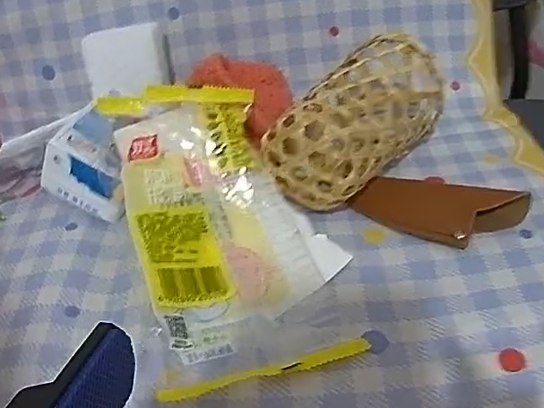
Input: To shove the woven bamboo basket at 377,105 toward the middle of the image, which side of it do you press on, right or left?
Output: right
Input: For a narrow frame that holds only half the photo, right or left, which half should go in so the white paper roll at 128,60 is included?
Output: left
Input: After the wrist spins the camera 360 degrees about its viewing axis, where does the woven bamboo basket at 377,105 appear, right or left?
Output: right
